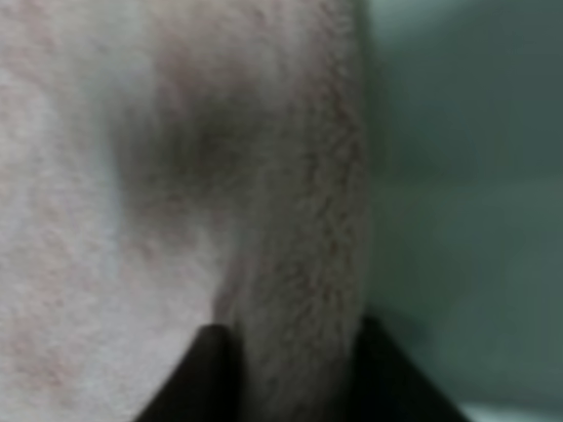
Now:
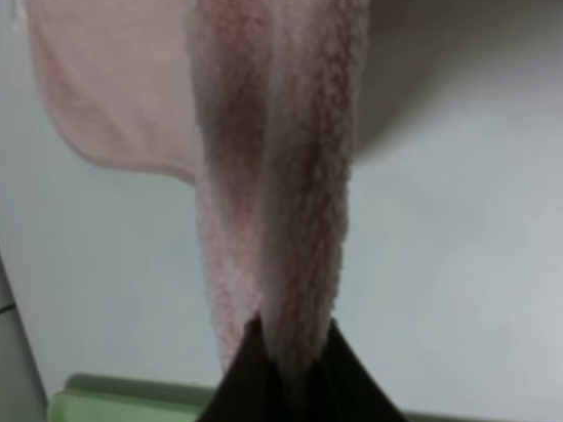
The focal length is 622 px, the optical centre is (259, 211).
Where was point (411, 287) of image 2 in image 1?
out of view
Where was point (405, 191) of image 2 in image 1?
out of view
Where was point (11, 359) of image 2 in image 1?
out of view
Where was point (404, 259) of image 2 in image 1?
out of view
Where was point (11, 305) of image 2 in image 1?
out of view
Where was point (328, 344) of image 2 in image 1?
on the gripper
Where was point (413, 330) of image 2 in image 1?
out of view
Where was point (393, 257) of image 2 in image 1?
out of view
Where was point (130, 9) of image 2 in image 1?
out of view
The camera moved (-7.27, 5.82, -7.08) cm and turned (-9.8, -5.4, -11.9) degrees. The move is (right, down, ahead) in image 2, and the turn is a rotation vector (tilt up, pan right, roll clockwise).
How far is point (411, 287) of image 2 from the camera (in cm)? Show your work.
In image 1: out of view, so can't triangulate
Estimated depth: about 25.7 cm
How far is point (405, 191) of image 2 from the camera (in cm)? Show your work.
In image 1: out of view, so can't triangulate
Estimated depth: about 24.2 cm
